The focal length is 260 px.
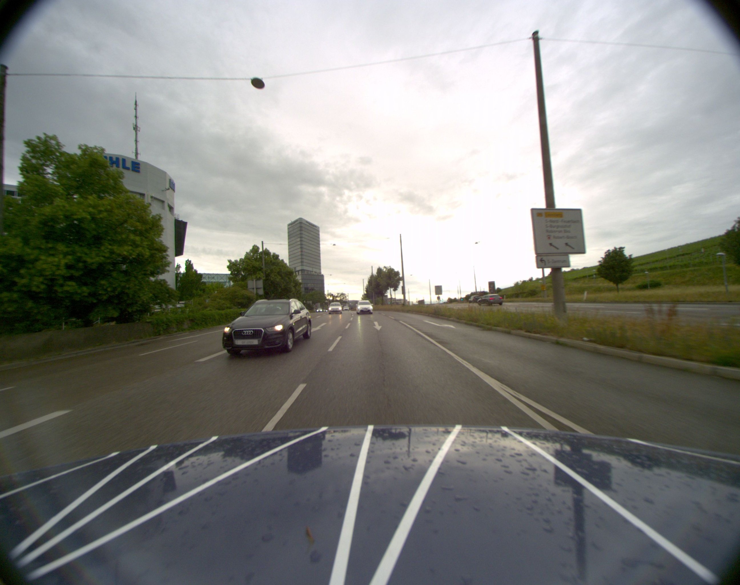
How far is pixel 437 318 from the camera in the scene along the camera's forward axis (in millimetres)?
20054

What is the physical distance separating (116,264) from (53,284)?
476cm

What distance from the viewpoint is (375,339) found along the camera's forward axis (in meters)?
10.5

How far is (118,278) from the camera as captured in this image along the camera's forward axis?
11547 mm

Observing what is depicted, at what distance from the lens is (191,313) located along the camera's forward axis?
17.9 m

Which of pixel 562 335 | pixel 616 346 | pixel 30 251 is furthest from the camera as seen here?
pixel 30 251

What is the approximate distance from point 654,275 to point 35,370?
278 feet

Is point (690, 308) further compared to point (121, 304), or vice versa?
point (690, 308)

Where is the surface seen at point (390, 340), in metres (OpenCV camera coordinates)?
(0.74, 1.75, 9.97)

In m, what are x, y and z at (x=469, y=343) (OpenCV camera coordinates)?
(3.37, 1.65, 8.92)

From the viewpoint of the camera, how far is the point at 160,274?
15.2 m

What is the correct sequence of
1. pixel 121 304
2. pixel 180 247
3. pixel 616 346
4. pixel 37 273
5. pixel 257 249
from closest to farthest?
pixel 616 346 < pixel 37 273 < pixel 121 304 < pixel 257 249 < pixel 180 247

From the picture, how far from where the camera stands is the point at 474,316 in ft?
49.1

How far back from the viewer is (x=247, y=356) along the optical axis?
7.93 meters

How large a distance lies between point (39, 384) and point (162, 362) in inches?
91.2

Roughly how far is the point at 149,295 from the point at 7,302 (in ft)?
16.7

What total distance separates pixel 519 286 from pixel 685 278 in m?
26.6

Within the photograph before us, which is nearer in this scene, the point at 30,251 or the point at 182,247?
the point at 30,251

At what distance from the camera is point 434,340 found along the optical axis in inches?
380

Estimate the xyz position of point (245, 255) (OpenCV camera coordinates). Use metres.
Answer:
(-19.31, -6.06, 39.90)

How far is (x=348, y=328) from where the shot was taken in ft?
46.6

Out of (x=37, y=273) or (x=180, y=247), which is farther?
(x=180, y=247)

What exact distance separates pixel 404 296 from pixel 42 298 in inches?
1412
